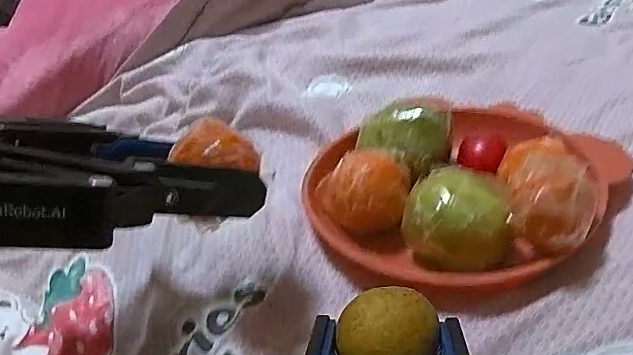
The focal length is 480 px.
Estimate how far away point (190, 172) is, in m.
0.154
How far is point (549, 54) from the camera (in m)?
0.325
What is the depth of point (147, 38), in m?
0.417
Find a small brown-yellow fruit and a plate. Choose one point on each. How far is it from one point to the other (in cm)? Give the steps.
Small brown-yellow fruit: at (387, 337), depth ≈ 10.7 cm
Plate: at (329, 225), depth ≈ 23.2 cm
Gap in the image plane ≈ 3.6 cm
Depth gap = 23.2 - 10.7 = 12.5 cm
Straight-line distance = √(gap in the image plane² + depth gap²) = √(3.6² + 12.5²) = 13.0 cm
